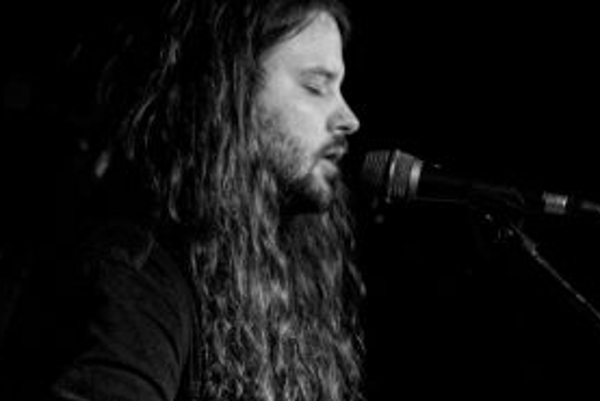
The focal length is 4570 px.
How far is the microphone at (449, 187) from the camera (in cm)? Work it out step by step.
Edges: (359, 187), (599, 206)
Physical size parallel to the image plane ≈ 22.7 cm
Size in pixels = √((599 − 359)² + (206 − 187)²) = 241 px
Distance = focal length × physical size ÷ size in pixels = 4570 × 22.7 ÷ 241 = 430.5 cm
